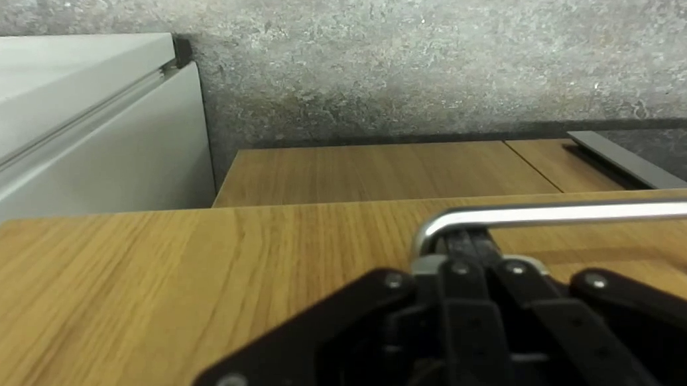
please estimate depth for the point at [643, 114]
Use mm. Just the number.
928
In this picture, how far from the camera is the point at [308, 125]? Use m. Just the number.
0.94
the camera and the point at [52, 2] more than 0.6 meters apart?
Yep
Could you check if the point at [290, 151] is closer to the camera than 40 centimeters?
Nope
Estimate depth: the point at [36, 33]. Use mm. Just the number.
867
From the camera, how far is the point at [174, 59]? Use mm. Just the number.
820
